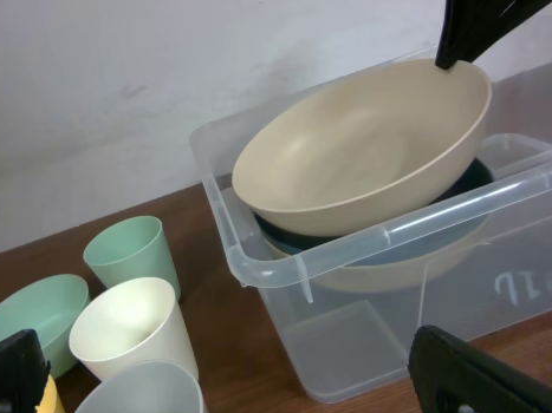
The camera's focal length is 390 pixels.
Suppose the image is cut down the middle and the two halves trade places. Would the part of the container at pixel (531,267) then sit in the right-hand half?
no

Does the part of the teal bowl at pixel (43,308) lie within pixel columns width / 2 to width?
no

